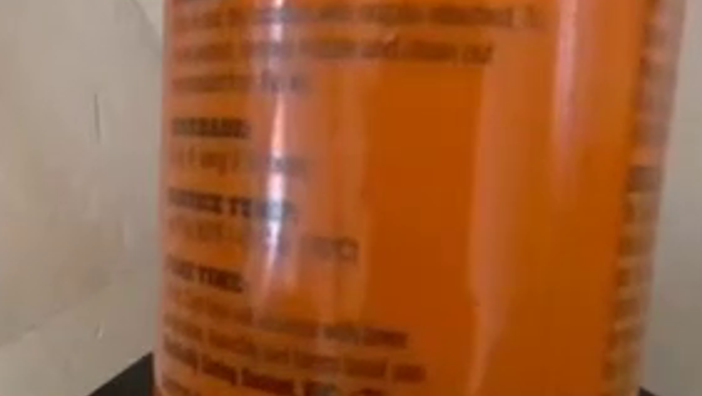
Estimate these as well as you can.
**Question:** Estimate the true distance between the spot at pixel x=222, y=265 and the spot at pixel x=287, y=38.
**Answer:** 18 mm

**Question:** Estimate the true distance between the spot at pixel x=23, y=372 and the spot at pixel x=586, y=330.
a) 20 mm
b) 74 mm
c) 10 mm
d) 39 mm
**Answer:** b) 74 mm

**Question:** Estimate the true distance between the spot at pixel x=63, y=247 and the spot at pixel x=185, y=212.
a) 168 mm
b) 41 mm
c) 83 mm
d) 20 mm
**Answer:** b) 41 mm

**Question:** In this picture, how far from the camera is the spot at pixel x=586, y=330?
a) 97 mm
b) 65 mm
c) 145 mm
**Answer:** b) 65 mm

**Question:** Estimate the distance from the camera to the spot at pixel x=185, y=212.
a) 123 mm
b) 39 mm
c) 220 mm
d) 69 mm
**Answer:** d) 69 mm

